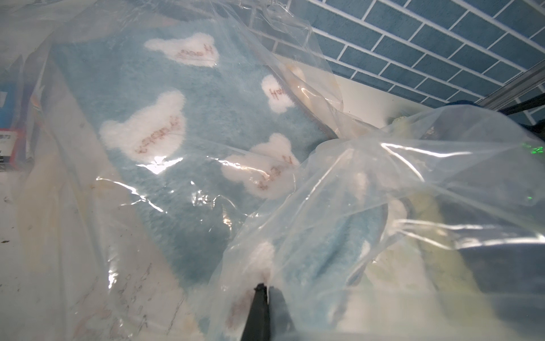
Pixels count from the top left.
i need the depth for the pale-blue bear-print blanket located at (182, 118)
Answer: 14.2 cm
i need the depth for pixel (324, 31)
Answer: 38.8 cm
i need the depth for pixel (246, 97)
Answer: 17.2 cm
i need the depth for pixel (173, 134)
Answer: 13.7 cm
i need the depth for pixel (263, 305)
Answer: 8.0 cm
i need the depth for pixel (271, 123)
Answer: 17.5 cm
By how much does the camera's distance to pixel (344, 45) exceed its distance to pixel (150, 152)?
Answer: 27.9 cm
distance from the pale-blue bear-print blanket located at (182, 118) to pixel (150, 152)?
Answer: 3.2 cm
